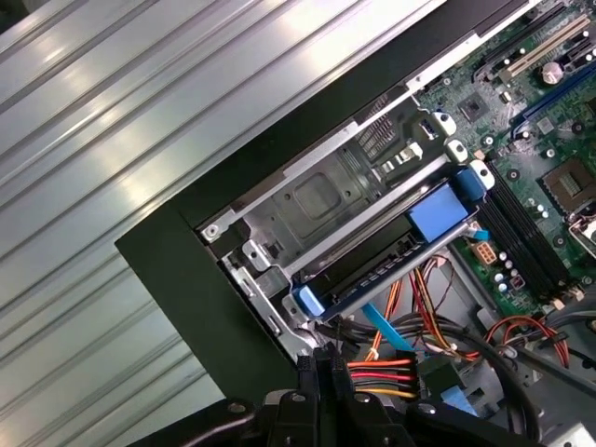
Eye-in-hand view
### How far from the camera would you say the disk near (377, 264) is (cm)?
I'd estimate 19.8 cm.

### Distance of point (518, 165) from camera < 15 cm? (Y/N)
N

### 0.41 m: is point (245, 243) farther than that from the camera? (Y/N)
N

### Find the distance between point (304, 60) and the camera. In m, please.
About 0.352 m.

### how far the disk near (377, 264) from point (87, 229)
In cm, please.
The distance is about 29.0 cm.

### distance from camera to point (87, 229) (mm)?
Close to 352 mm.

